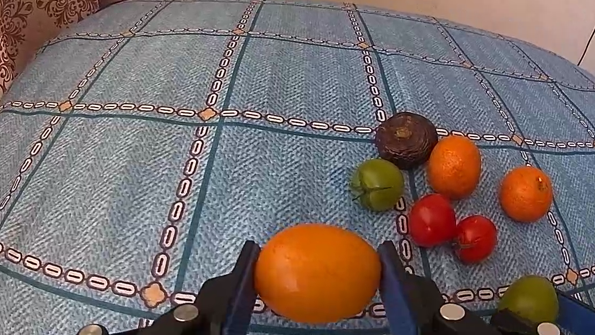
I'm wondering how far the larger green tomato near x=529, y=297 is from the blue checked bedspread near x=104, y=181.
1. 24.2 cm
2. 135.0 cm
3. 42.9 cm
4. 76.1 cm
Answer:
1. 24.2 cm
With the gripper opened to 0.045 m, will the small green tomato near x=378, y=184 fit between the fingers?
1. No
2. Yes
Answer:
2. Yes
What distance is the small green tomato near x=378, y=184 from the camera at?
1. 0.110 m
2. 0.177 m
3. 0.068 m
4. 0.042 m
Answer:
2. 0.177 m
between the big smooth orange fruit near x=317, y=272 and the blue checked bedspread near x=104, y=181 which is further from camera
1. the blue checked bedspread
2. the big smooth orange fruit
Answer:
1. the blue checked bedspread
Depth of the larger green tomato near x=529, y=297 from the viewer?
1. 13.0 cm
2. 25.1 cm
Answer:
1. 13.0 cm
